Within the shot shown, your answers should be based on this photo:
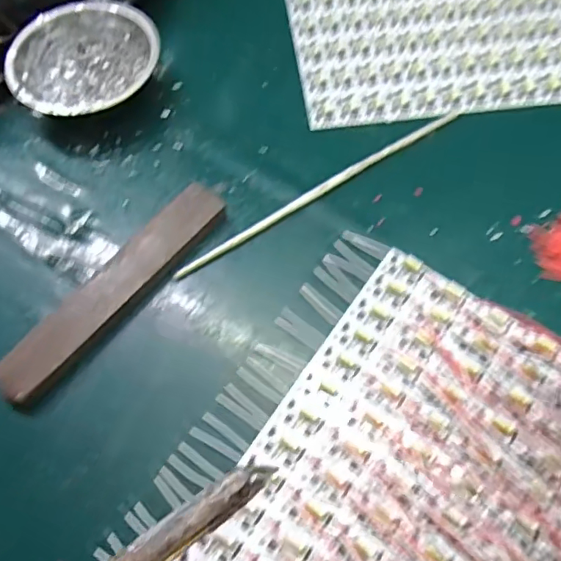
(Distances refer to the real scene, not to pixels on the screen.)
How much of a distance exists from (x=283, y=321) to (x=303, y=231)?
7.2 centimetres

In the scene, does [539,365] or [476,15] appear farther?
[476,15]

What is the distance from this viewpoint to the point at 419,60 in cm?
48.8

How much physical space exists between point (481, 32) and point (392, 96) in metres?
0.116

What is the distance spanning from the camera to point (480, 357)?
1.230 feet

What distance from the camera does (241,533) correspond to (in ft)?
1.069

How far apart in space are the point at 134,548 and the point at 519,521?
23.0cm

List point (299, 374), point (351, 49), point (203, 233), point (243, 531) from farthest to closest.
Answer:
point (351, 49)
point (203, 233)
point (299, 374)
point (243, 531)

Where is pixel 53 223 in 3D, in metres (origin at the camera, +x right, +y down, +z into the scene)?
(-0.177, -0.044, 0.413)

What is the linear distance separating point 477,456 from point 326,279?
15.2cm

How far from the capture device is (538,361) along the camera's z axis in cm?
37.4

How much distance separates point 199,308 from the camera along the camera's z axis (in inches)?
15.21

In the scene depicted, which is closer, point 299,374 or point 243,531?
point 243,531

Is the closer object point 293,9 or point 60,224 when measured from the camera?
point 60,224

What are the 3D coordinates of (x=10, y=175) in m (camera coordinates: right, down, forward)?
(-0.219, -0.085, 0.428)

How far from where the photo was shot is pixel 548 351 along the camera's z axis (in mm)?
375

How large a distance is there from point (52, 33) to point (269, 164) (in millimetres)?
228

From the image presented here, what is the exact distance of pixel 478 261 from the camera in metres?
0.410

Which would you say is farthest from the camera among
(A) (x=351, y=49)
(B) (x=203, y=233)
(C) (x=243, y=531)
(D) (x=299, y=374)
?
(A) (x=351, y=49)

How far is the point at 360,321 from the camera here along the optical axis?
0.385 meters

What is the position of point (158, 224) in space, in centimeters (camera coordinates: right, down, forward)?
(-9.2, -4.3, 40.5)

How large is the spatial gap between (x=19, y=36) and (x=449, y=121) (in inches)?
14.70

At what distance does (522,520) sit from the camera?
1.070 feet
